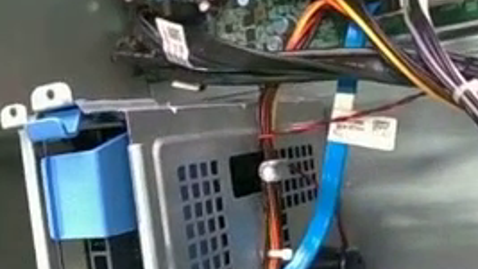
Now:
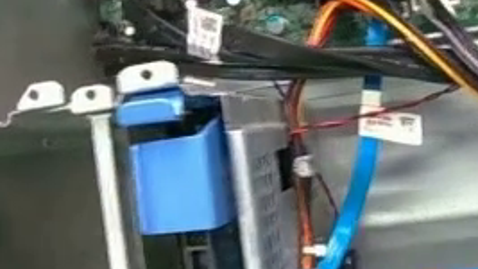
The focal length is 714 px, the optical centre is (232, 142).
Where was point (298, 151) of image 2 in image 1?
[266, 156]
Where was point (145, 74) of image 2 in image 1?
[50, 94]
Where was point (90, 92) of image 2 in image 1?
[12, 110]
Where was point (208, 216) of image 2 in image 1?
[101, 224]
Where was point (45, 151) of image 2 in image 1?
hidden
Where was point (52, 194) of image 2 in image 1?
hidden
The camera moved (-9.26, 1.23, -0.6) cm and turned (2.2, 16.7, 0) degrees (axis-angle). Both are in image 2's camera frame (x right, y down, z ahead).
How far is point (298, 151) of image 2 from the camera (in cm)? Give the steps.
Same point in image 1: (266, 156)
Lens distortion: small
With the camera's turn undone = (266, 156) rotated by (-2.2, -16.7, 0) degrees = (54, 184)
Parallax in x = 54 - 298 = -244 px
Pixels from centre = 54 - 232 = -178 px
Depth = (focal length · move right - pixels from centre · move ahead) / parallax = (714 · (-9.26) - (-178) · (-0.6)) / (-244) = (-6611.64 - 106.8) / (-244) = -6718.44 / (-244) = 27.5 cm
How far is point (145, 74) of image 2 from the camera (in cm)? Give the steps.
Same point in image 1: (50, 94)
Lens distortion: small
With the camera's turn undone = (50, 94) rotated by (-2.2, -16.7, 0) degrees = (-196, 117)
Parallax in x = -196 - 145 = -341 px
Pixels from centre = -196 - 232 = -428 px
Depth = (focal length · move right - pixels from centre · move ahead) / parallax = (714 · (-9.26) - (-428) · (-0.6)) / (-341) = (-6611.64 - 256.8) / (-341) = -6868.44 / (-341) = 20.1 cm
